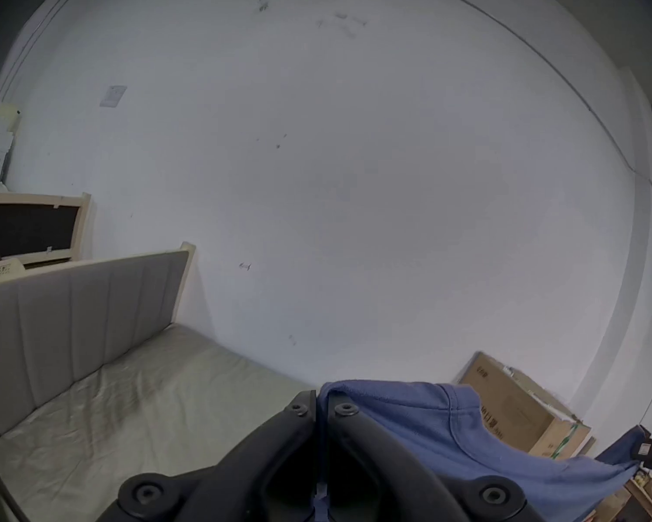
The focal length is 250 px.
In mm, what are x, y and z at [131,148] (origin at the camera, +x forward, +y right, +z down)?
(1013, -1076, -665)

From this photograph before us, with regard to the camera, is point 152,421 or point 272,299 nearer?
point 152,421

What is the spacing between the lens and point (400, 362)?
42.41 inches

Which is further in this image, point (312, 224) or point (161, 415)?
point (312, 224)

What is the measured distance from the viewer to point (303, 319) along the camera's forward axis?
1.07m

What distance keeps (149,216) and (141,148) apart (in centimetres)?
40.3

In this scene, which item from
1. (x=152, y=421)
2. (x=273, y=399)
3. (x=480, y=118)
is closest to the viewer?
(x=152, y=421)

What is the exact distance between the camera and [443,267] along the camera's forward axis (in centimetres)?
104.1

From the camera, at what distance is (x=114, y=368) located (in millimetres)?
557

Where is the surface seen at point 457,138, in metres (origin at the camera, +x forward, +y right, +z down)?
(0.988, 0.620, -0.596)

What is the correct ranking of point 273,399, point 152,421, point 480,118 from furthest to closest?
point 480,118, point 273,399, point 152,421

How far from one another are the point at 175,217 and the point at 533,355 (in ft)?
6.82

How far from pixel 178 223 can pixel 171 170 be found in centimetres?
28.1

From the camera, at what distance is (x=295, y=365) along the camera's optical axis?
1085 millimetres

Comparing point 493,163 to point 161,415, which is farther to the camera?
point 493,163

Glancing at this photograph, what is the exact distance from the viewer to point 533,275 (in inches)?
39.87

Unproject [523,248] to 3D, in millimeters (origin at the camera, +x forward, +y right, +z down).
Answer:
(1009, 1012, -89)

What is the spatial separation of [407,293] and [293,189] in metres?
0.67

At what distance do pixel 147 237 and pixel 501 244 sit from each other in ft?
5.80

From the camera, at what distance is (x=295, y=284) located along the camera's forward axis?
3.473 ft

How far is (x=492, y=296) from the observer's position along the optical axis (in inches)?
41.00

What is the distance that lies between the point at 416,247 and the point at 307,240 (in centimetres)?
47.4

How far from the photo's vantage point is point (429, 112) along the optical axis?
98.2 cm
